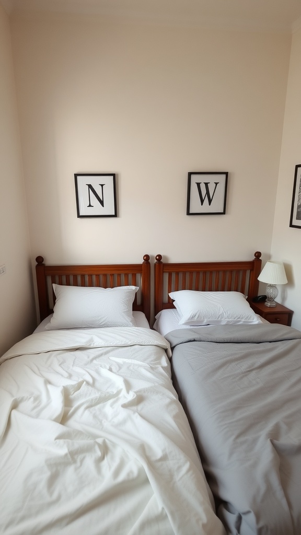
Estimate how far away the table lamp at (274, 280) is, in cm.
241.4
